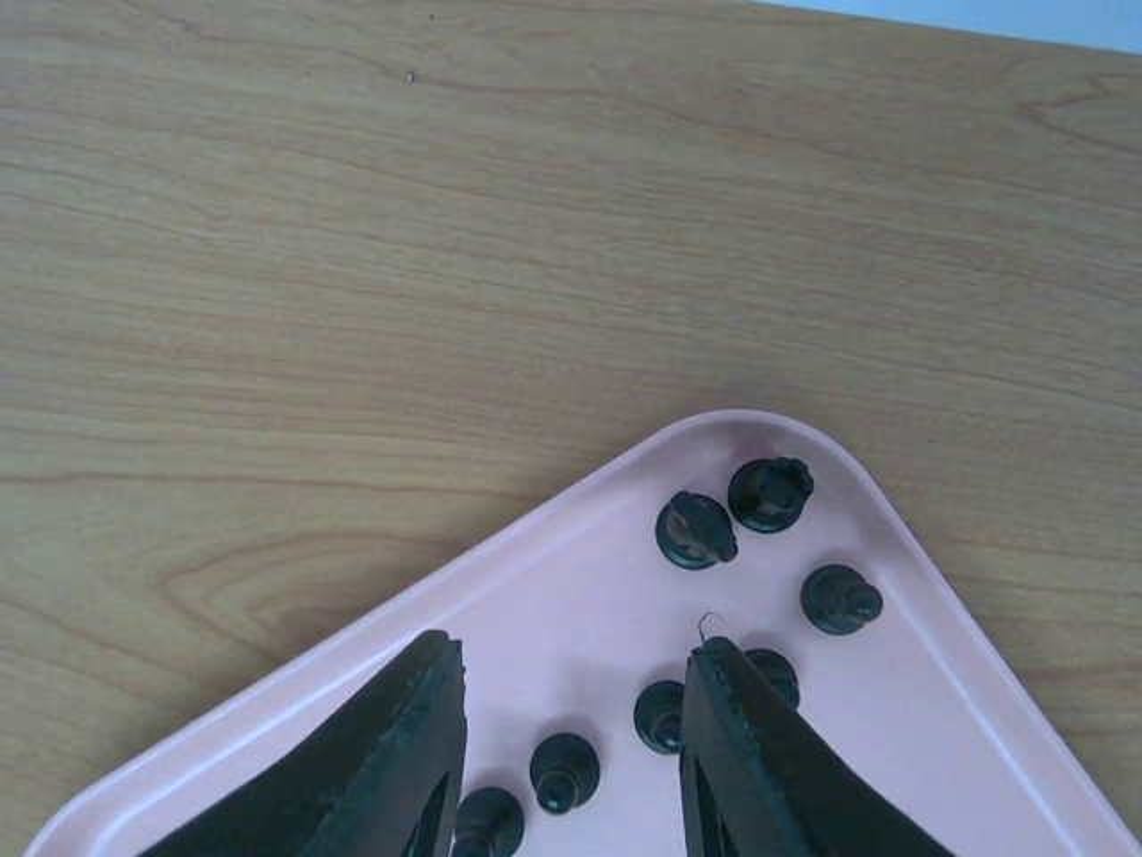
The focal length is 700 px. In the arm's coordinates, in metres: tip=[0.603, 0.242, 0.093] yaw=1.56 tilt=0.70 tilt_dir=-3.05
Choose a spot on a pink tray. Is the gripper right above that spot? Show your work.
Pink tray: pixel (568, 611)
Where the gripper would land: (605, 646)
Gap right in the picture: about -0.008 m
Gap up in the picture: about 0.008 m
Picture right, in the arm's axes = (cos(yaw), sin(yaw)) = (cos(1.56), sin(1.56)) = (0.011, 1.000)
Picture up, in the arm's axes = (-sin(yaw), cos(yaw)) = (-1.000, 0.011)
Move = gap right * picture right + gap up * picture up = -0.008 * (0.011, 1.000) + 0.008 * (-1.000, 0.011) = (-0.008, -0.008) m
Goal = tip + move = (0.603, 0.242) + (-0.008, -0.008) = (0.595, 0.234) m
Length of the move = sqrt((-0.008)^2 + (-0.008)^2) = 0.011 m
Lined up (within 0.02 m)? 0.011 < 0.02, so yes
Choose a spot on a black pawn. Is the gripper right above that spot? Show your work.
Black pawn: pixel (843, 602)
Where the gripper would land: (605, 646)
Gap right in the picture: about 0.051 m
Gap up in the picture: about 0.011 m
Picture right, in the arm's axes = (cos(yaw), sin(yaw)) = (cos(1.56), sin(1.56)) = (0.011, 1.000)
Picture up, in the arm's axes = (-sin(yaw), cos(yaw)) = (-1.000, 0.011)
Move = gap right * picture right + gap up * picture up = 0.051 * (0.011, 1.000) + 0.011 * (-1.000, 0.011) = (-0.010, 0.051) m
Goal = tip + move = (0.603, 0.242) + (-0.010, 0.051) = (0.593, 0.293) m
Length of the move = sqrt((-0.010)^2 + 0.051^2) = 0.052 m
Lined up (within 0.02 m)? 0.052 >= 0.02, so no
